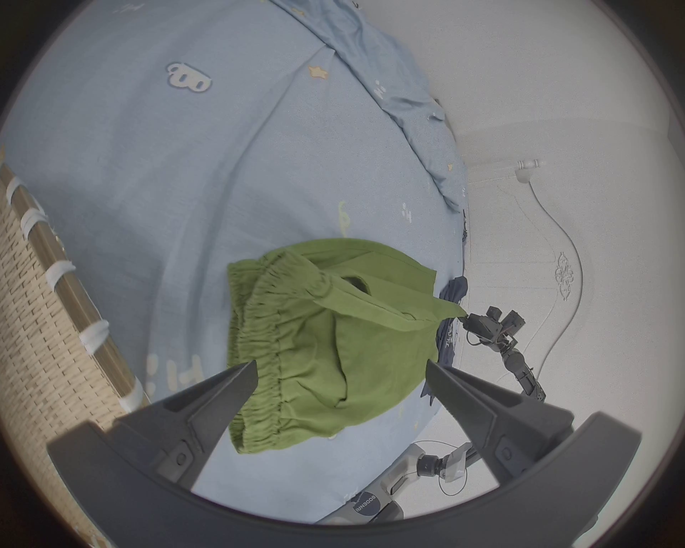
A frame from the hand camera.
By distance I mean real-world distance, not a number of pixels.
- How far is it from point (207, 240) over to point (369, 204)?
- Roughly 22.5 cm in a straight line.
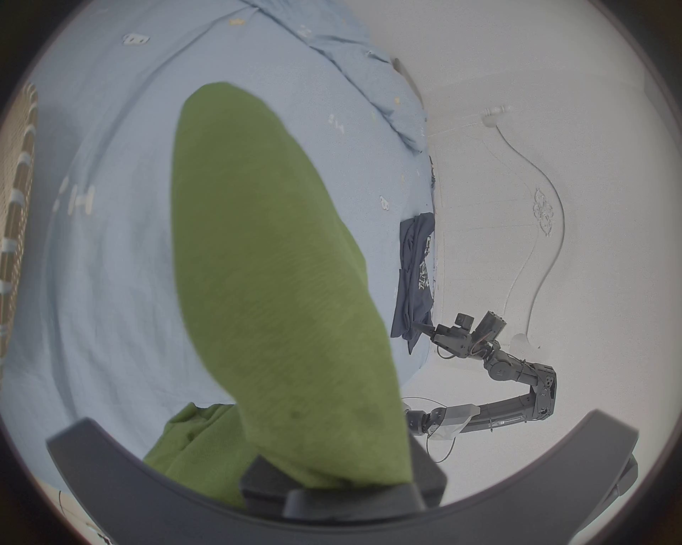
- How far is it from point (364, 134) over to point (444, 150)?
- Roughly 81.7 cm in a straight line.
